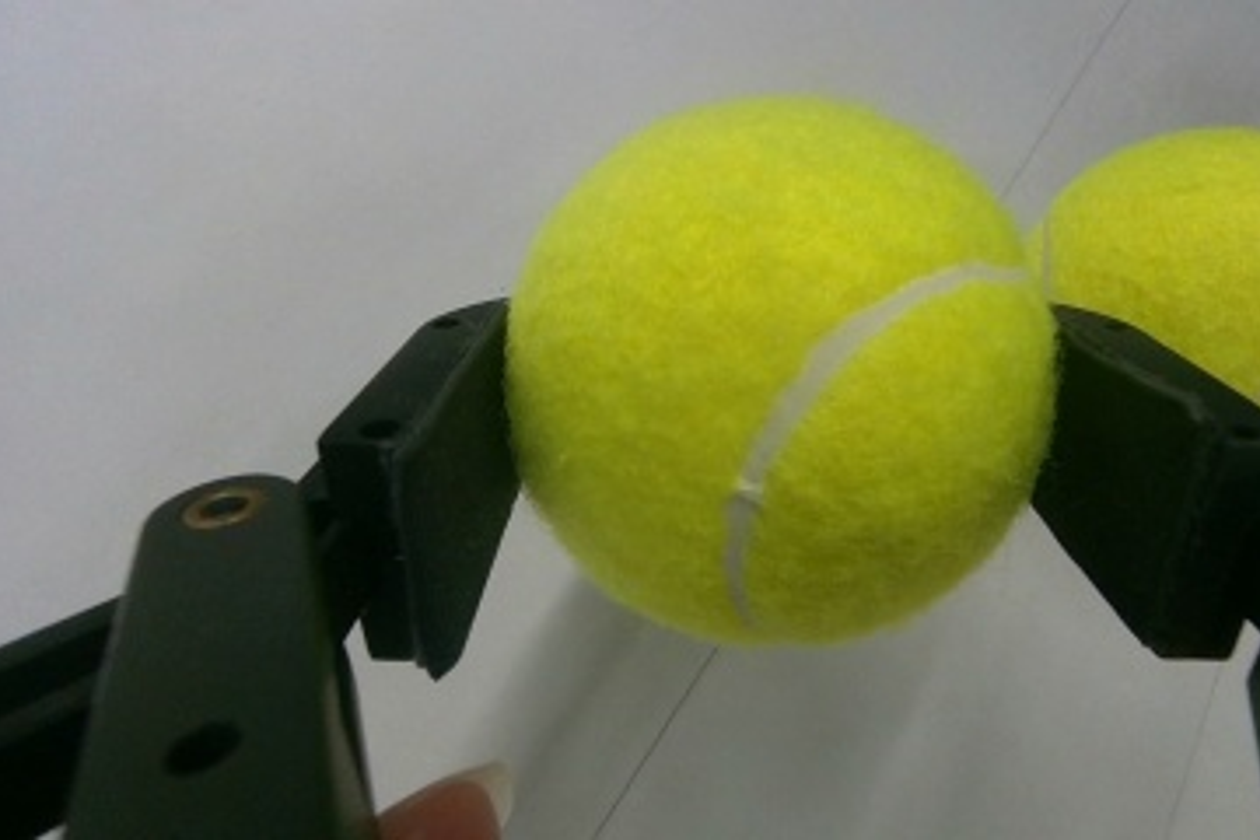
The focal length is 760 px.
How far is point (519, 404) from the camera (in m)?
0.093
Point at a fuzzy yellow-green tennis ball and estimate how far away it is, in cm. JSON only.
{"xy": [778, 316], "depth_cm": 7.7}
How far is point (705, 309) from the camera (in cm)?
7.8
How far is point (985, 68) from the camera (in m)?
0.232
